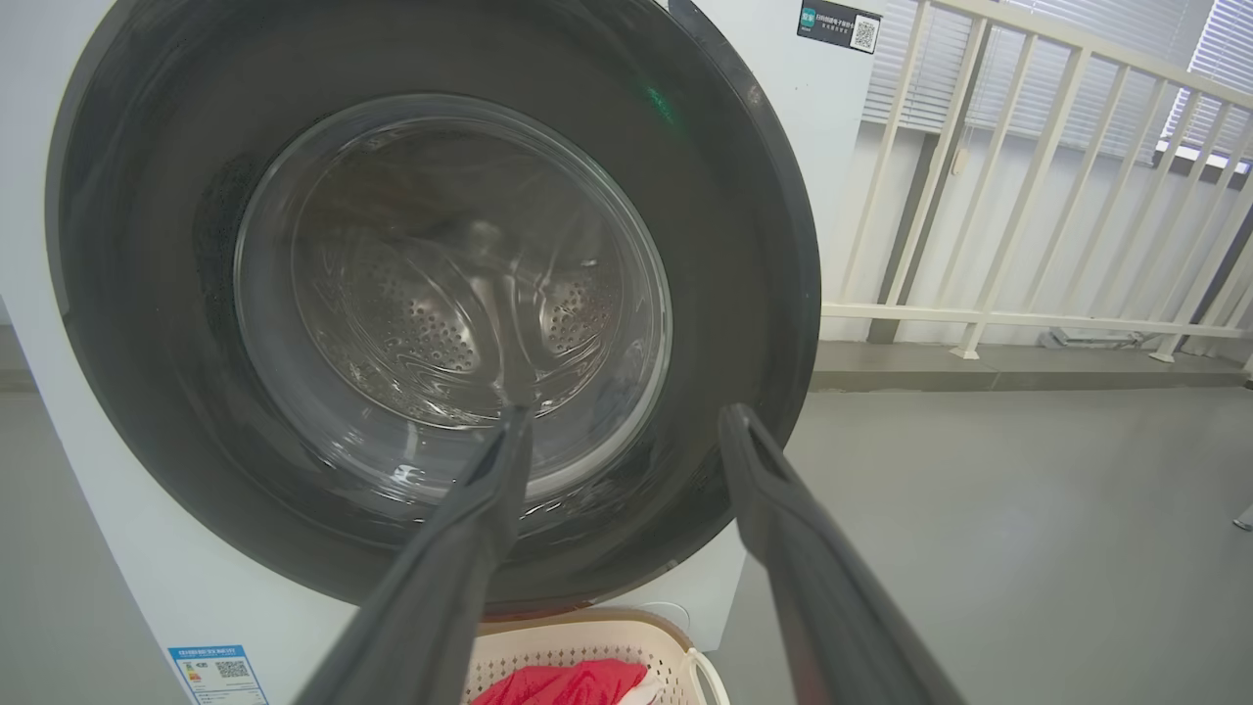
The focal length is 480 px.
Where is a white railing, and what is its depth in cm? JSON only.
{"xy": [1150, 287], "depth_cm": 157.8}
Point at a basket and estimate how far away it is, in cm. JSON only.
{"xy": [624, 634], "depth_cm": 52.7}
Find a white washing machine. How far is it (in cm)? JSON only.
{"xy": [354, 202], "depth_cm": 34.3}
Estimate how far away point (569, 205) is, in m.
0.36
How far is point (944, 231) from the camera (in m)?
1.43
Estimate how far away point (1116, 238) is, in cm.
150.1
